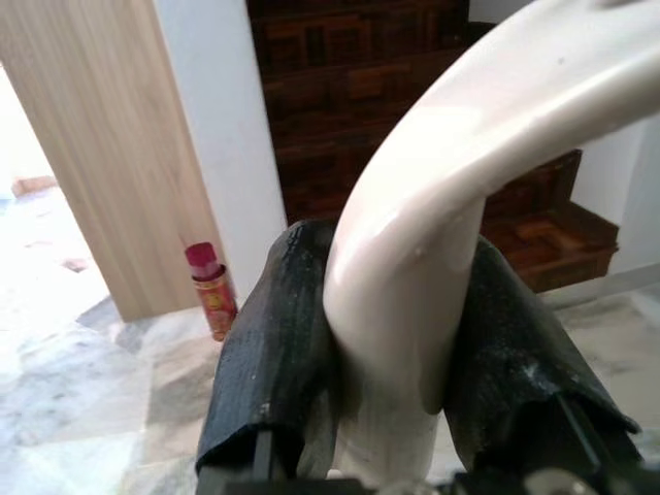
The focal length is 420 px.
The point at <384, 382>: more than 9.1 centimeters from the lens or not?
no

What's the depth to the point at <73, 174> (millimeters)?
roughly 1153 millimeters

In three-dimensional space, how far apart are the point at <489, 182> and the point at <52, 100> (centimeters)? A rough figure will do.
roughly 127 centimeters

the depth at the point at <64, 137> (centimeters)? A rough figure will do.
roughly 110 centimeters

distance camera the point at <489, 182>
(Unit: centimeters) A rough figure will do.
roughly 8 centimeters

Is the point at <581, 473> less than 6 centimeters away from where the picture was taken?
no

